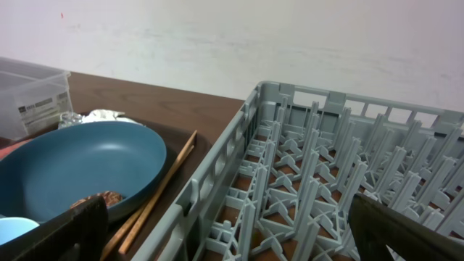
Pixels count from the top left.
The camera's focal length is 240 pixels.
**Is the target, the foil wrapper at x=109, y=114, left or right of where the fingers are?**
left

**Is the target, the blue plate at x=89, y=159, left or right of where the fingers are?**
left

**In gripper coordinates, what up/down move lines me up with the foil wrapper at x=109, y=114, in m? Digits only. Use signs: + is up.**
-0.092

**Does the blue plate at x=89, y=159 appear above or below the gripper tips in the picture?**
Above.

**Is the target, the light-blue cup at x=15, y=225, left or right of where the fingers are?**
left

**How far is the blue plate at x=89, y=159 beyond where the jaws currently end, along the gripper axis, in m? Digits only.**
0.241

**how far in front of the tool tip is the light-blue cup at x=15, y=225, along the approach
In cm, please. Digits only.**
6.0

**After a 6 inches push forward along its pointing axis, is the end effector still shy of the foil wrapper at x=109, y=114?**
Yes.

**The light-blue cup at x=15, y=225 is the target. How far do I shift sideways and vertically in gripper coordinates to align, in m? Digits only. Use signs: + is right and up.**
[-0.165, -0.071]

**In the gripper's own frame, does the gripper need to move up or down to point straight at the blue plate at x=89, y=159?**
down

